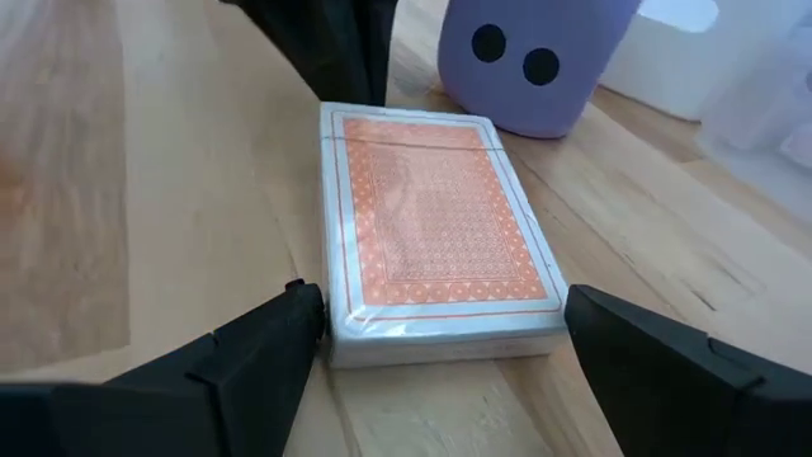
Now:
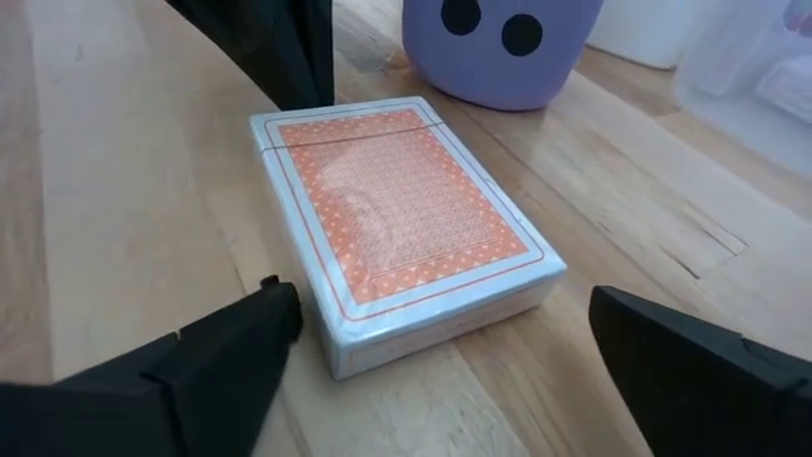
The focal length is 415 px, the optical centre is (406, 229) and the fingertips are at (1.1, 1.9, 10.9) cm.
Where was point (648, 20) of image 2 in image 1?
[674, 75]
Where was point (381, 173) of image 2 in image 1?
[425, 184]
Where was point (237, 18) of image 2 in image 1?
[307, 28]
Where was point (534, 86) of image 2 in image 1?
[552, 116]
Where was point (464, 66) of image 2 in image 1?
[490, 91]
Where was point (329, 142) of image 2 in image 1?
[384, 143]
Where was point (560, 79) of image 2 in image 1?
[575, 110]
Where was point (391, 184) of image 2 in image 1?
[432, 198]
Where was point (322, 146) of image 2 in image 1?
[378, 145]
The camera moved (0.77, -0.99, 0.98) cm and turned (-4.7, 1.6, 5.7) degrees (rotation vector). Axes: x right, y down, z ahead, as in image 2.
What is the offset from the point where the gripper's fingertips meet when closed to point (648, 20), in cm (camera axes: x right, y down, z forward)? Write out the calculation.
Same point in image 1: (674, 75)
Lens distortion: small
With the camera's turn undone = (674, 75) rotated by (4.7, -1.6, -5.7) degrees = (649, 12)
Shift in y = 12 - 20 = -8 px, too small to triangulate
Depth by eye ~ 25.5 cm
Right of the camera ~ 15.1 cm
Down from the camera ~ -13.0 cm
From the fingertips = (right, down, depth) - fingertips = (15.1, -13.0, 25.5) - (1.1, 1.9, 10.9) = (14.0, -14.9, 14.6) cm
Between the fingers? no
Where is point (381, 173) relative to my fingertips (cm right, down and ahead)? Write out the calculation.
Same point in image 1: (425, 184)
Lens distortion: small
With the camera's turn undone = (425, 184) rotated by (4.7, -1.6, -5.7) degrees = (407, 148)
Shift in x = 407 - 381 = 26 px
Pixels from centre = 407 - 406 = 1 px
Depth = (focal length * move right - pixels from centre * move ahead) / shift = (415 * 0.77 - 1 * 0.98) / 26 = (319.55 - 0.98) / 26 = 318.57 / 26 = 12.3 cm
Right of the camera = (x - centre x) * depth / focal length = (381 - 406) * 12.3 / 415 = -0.7 cm
Down from the camera = (y - centre y) * depth / focal length = (173 - 229) * 12.3 / 415 = -1.7 cm
From the fingertips = (right, down, depth) - fingertips = (-0.7, -1.7, 12.3) - (1.1, 1.9, 10.9) = (-1.8, -3.6, 1.4) cm
Between the fingers? no
